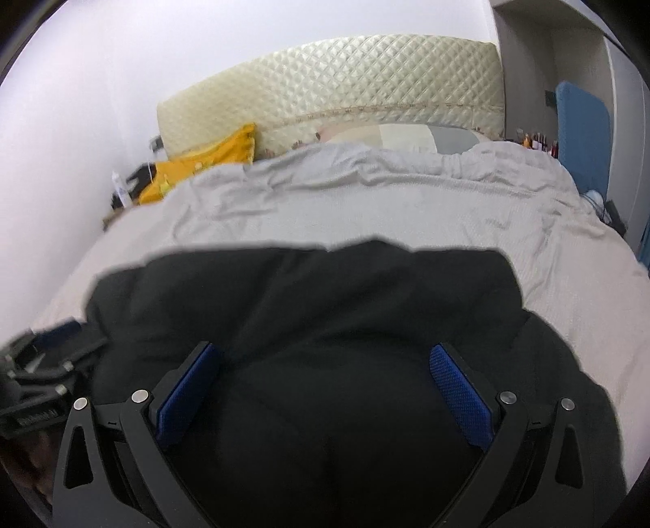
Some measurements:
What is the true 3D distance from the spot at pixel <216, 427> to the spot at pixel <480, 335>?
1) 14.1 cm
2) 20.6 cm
1)
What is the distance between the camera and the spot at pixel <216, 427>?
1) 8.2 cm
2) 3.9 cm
1)
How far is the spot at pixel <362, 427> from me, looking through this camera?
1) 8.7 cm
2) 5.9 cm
1)
